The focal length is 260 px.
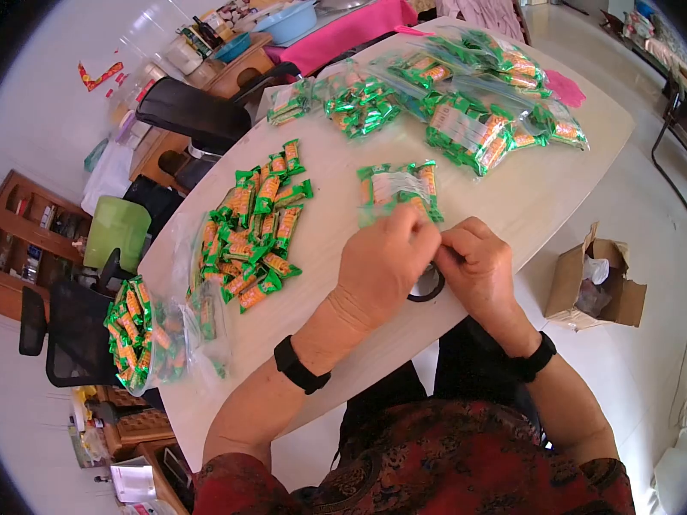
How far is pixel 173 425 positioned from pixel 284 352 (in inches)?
16.93

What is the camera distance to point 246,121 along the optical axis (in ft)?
2.921

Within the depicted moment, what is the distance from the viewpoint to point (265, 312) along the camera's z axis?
0.378 metres

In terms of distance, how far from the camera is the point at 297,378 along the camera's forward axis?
238mm

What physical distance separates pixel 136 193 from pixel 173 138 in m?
0.643

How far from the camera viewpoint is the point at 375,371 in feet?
0.990

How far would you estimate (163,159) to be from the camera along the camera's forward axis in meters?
0.943

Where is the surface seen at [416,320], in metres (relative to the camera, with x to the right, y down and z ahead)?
(0.086, 0.074, 0.295)

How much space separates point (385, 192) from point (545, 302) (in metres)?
0.862

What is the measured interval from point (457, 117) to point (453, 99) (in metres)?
0.030

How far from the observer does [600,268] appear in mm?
459

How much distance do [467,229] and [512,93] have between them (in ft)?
0.801

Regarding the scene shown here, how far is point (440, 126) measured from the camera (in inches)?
12.44

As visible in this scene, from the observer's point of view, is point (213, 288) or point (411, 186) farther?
point (213, 288)

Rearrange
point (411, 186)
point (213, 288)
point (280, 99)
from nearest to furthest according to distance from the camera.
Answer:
point (411, 186) < point (213, 288) < point (280, 99)

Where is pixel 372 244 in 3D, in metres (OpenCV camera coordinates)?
(0.025, -0.012, 0.229)

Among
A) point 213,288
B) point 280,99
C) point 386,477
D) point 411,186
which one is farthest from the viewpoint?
point 280,99

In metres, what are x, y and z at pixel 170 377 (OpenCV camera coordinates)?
(-0.334, 0.221, 0.383)

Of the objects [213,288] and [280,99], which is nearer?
[213,288]

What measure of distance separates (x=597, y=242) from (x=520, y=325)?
0.662m

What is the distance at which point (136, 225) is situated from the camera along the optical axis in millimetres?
1192

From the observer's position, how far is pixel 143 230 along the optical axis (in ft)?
4.091
